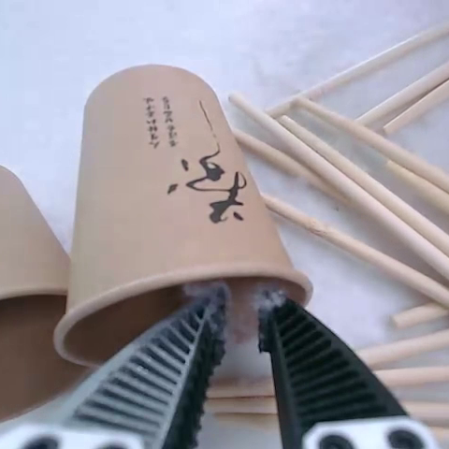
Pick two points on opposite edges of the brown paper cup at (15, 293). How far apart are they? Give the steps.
Physical size ≈ 8.8 cm
Edges: (15, 178), (15, 414)
Apparent size = 414 − 178 = 236 px
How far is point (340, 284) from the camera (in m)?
0.141
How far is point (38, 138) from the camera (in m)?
0.191
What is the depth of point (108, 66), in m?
0.188
